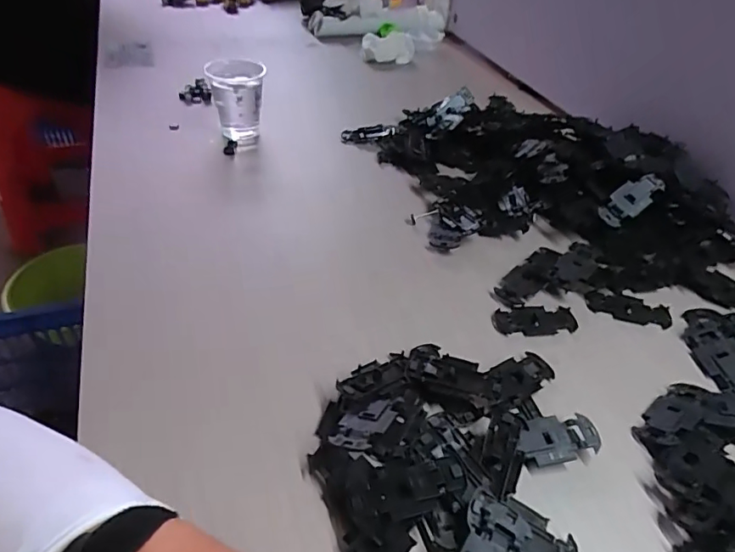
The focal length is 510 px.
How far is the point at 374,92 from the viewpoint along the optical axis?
2.772 ft

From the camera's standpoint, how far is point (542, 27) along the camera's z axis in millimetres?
1081

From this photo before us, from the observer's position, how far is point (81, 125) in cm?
122.2

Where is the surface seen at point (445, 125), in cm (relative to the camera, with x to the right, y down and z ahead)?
(8.9, -17.2, 58.6)

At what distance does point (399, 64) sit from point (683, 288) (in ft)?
1.841

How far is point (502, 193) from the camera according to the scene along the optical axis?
0.517 metres

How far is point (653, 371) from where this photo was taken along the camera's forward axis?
37.8 cm

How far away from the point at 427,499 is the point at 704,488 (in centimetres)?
16.5

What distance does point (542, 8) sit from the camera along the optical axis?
1043 millimetres

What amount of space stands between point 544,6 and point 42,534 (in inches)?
45.87

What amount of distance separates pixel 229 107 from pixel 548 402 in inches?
19.04

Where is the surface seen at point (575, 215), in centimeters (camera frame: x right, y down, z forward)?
(18.9, -5.5, 46.5)

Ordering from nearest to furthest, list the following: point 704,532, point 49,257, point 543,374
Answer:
point 704,532
point 543,374
point 49,257

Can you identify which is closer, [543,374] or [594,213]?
[543,374]

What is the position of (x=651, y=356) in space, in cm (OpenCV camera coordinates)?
(21.6, 6.1, 39.0)

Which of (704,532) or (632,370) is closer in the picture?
(704,532)

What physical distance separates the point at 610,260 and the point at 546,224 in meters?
0.076

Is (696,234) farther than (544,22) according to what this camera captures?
No

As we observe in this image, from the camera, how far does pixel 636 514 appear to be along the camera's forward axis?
29.8 centimetres

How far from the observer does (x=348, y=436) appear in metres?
0.293

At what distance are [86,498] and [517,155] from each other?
1.569 ft

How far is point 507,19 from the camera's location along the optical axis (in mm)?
1010

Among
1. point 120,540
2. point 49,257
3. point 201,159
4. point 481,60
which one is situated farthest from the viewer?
point 49,257
